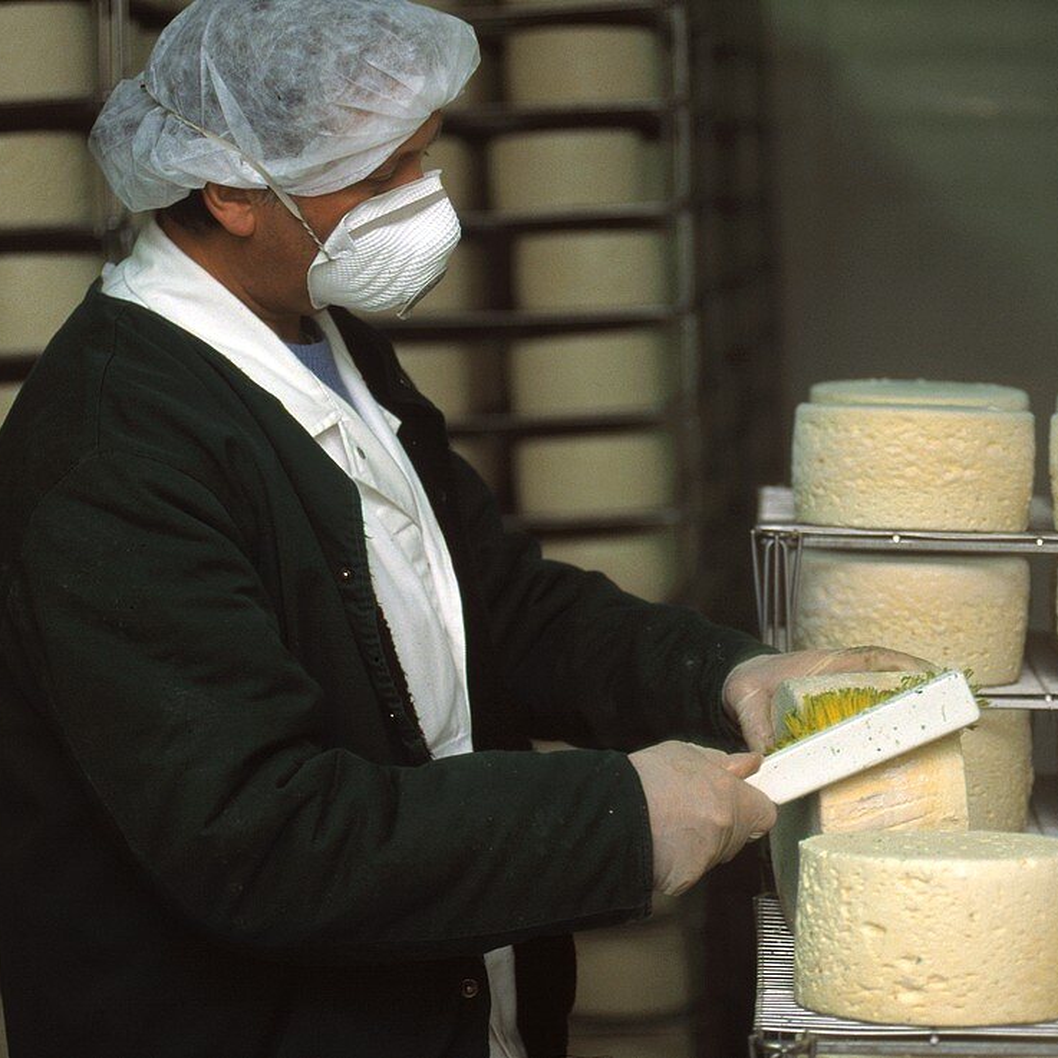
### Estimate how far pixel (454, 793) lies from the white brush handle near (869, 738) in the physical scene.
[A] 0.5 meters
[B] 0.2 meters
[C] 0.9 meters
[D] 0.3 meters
[D] 0.3 meters

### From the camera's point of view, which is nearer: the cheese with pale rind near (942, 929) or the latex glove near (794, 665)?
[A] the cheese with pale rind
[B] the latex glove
[A] the cheese with pale rind

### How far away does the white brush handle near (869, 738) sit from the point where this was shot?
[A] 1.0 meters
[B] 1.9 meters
[B] 1.9 meters

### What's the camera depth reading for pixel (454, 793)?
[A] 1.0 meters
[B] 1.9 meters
[B] 1.9 meters

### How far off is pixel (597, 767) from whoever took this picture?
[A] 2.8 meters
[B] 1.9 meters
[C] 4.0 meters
[B] 1.9 meters

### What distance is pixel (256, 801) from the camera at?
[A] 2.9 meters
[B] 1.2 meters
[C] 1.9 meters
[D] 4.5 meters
[C] 1.9 meters

